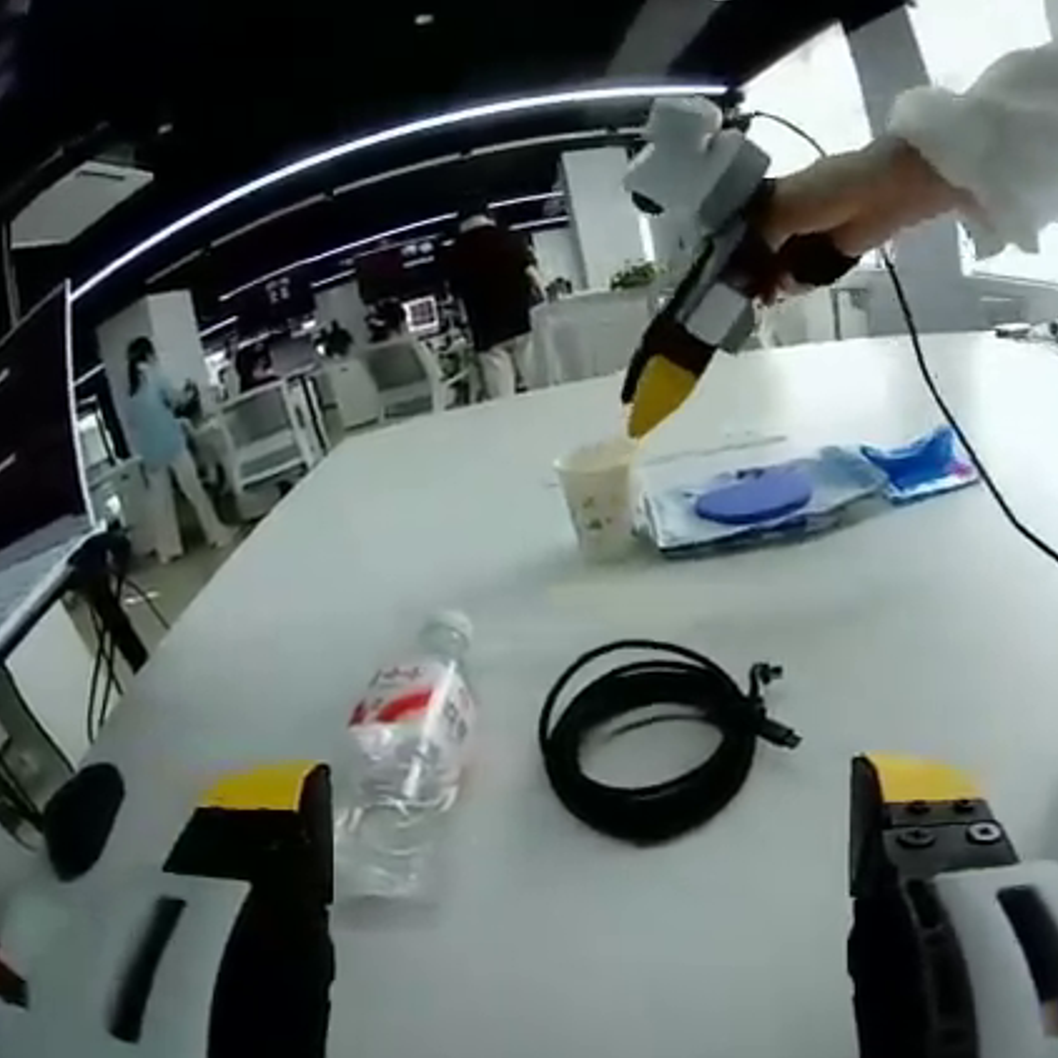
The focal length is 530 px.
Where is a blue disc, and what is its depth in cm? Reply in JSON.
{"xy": [760, 495], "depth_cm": 44.2}
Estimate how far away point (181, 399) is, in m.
2.693
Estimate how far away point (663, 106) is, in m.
0.214
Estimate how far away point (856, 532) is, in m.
0.388
